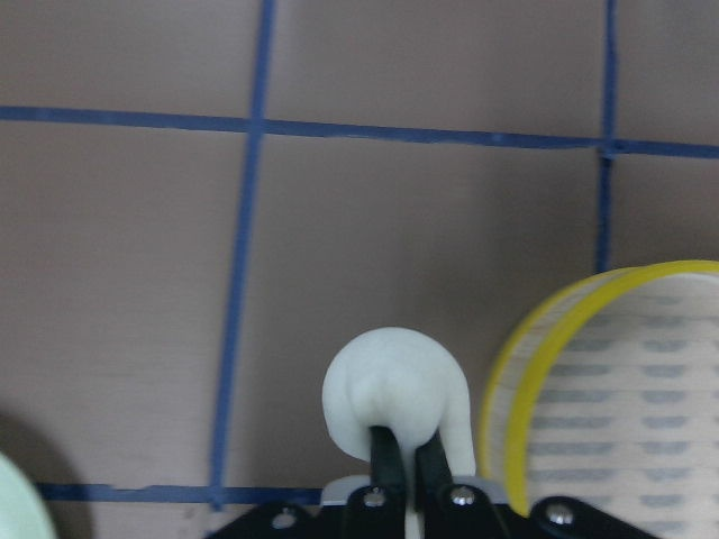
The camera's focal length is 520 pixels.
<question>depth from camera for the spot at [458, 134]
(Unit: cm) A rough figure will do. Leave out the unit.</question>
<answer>36</answer>
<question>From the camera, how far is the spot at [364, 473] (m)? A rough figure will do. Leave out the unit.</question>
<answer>0.33</answer>
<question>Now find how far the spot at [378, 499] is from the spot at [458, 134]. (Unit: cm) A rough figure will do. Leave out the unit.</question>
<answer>29</answer>
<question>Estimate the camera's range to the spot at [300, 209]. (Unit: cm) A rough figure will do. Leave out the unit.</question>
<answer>35</answer>
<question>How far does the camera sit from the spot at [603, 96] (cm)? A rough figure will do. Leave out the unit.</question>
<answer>37</answer>
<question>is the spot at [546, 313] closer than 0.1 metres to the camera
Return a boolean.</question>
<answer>false</answer>
